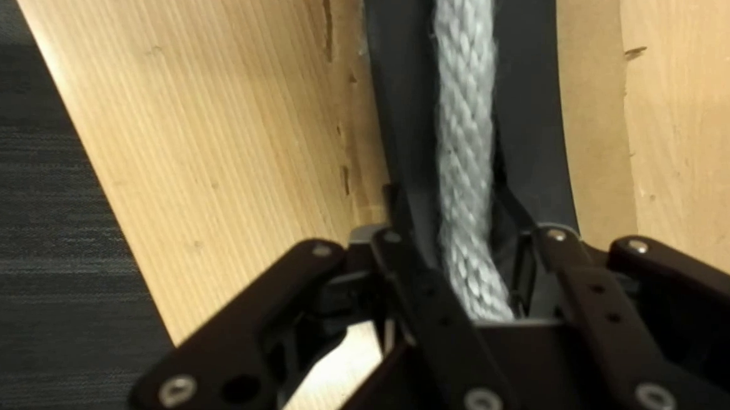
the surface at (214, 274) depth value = 24 cm
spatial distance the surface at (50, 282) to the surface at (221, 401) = 143 cm
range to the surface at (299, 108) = 23 cm
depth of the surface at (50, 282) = 124 cm
